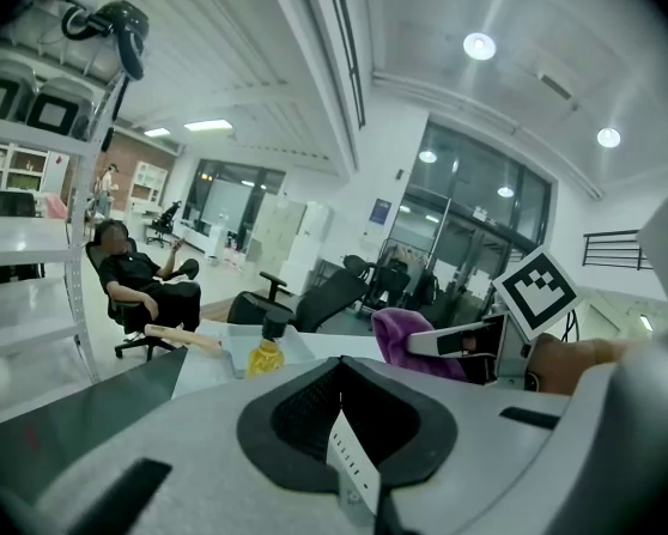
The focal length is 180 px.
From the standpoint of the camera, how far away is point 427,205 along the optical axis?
10.561 feet

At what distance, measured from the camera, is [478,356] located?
0.466 ft

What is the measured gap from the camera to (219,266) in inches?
137.45

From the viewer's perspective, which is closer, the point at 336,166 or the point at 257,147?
the point at 336,166

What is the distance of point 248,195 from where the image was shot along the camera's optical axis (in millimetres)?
3981

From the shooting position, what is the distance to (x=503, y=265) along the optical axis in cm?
300.8

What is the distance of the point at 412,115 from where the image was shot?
116.76 inches

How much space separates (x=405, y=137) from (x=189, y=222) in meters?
5.72

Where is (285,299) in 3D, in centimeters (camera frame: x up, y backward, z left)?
(-53.2, -290.3, 79.7)

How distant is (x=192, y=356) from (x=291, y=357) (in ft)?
0.79

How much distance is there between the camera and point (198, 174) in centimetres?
410.6

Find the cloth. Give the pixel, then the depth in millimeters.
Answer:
[404,332], 213 millimeters

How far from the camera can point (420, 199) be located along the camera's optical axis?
3235mm

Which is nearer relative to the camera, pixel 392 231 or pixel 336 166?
pixel 336 166

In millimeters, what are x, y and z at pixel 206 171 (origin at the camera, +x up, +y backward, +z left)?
(2633, -4058, 3492)

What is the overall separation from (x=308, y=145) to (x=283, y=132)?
50.6 cm

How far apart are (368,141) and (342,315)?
10.992ft

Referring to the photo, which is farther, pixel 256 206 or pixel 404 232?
pixel 256 206
